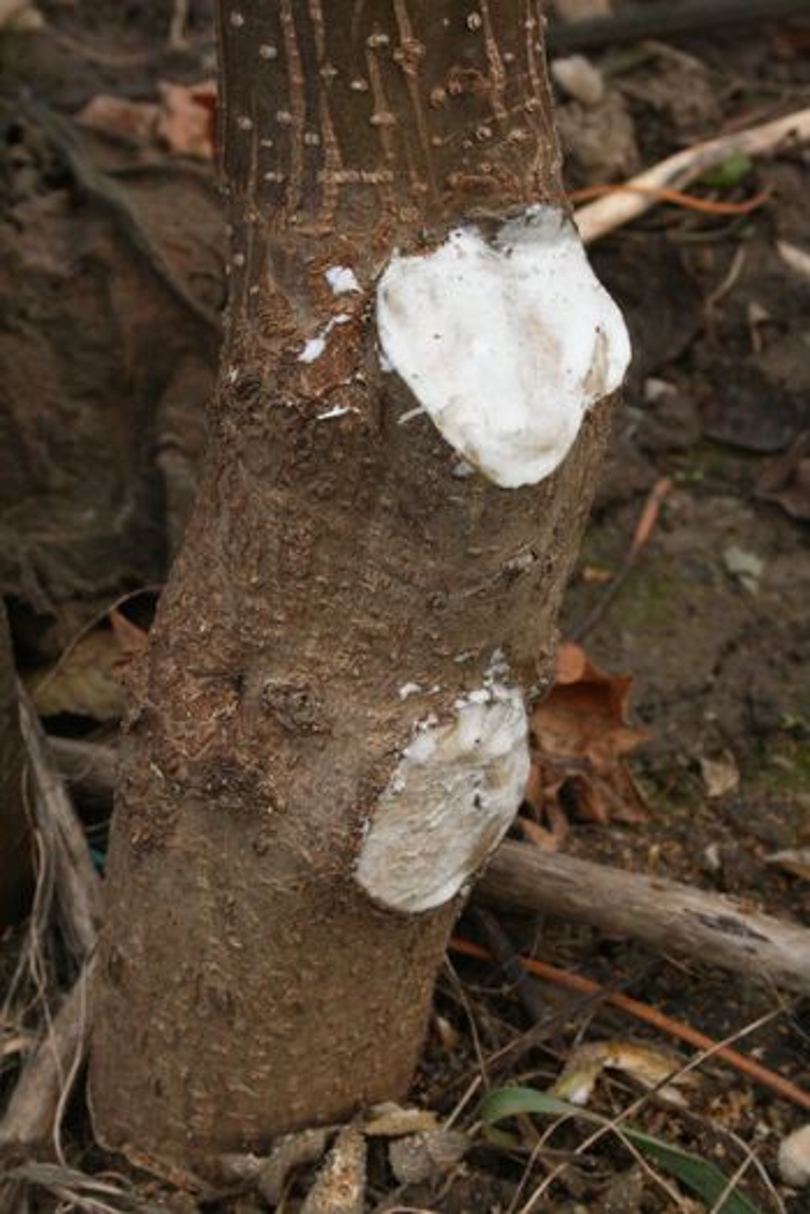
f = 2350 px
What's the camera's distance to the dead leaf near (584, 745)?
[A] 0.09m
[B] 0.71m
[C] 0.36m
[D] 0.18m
[B] 0.71m
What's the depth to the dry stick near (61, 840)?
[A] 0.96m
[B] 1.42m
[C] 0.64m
[C] 0.64m
